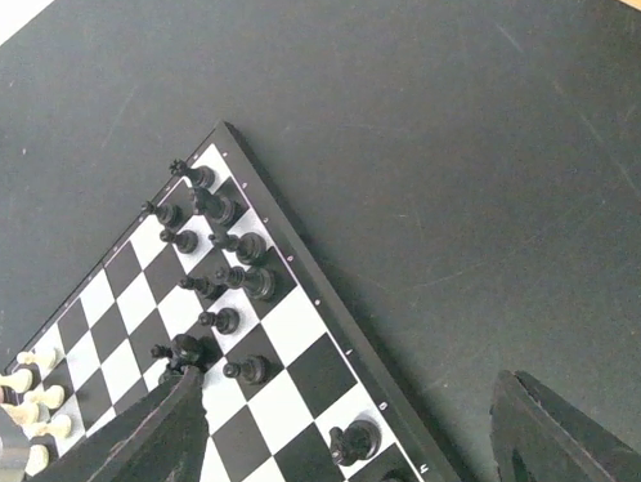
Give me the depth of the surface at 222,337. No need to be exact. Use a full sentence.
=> From the viewpoint of this photo, the surface at 222,337 is 30 centimeters away.
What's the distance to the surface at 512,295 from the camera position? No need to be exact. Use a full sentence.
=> The surface at 512,295 has a depth from the camera of 23 centimeters.
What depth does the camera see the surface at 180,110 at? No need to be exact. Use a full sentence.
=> Seen from the camera, the surface at 180,110 lies at a depth of 40 centimeters.
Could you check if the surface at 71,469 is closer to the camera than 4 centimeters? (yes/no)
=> No.
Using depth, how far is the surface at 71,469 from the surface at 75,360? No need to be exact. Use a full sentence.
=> The actual distance between the surface at 71,469 and the surface at 75,360 is close to 35 centimeters.
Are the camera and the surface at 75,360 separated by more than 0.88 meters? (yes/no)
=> No.
